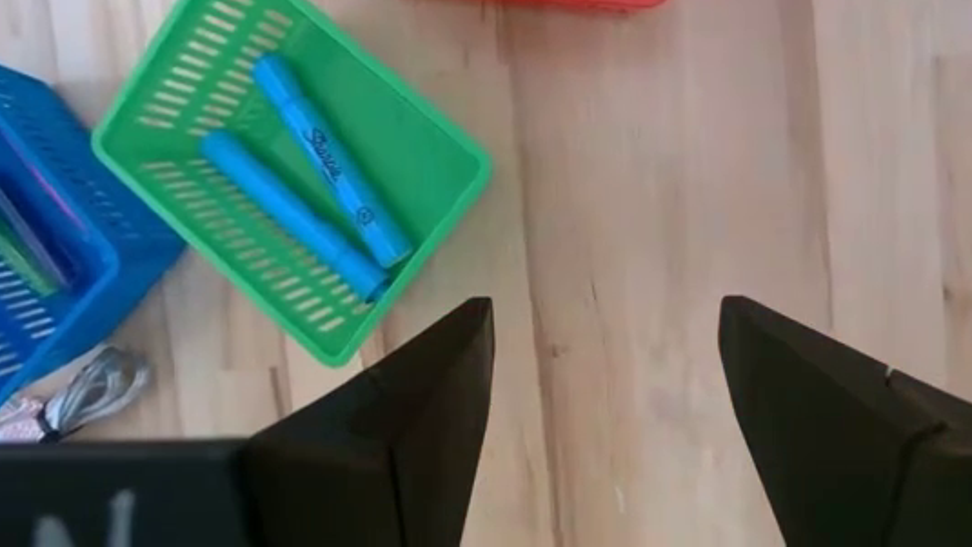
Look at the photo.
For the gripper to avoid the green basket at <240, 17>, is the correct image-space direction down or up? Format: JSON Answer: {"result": "down"}
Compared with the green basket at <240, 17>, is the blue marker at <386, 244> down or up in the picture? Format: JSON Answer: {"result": "down"}
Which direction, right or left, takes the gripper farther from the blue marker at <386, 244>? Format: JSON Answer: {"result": "right"}
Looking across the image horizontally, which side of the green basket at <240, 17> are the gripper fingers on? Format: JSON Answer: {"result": "right"}
